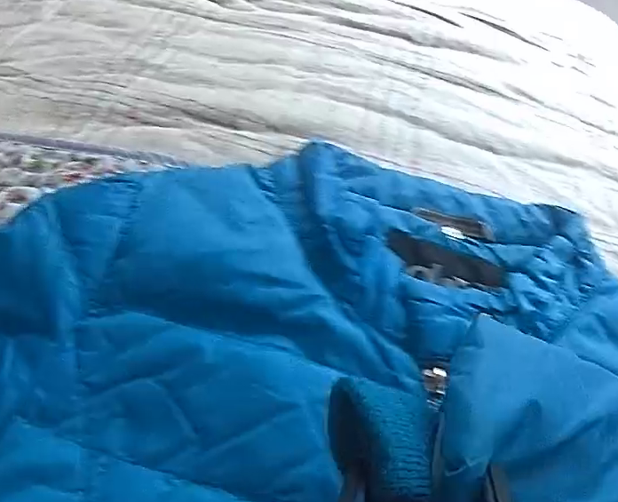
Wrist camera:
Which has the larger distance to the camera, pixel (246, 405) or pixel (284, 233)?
pixel (284, 233)

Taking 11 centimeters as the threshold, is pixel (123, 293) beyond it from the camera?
yes

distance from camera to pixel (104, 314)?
23.2 centimeters

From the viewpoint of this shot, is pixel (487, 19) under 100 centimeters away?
yes

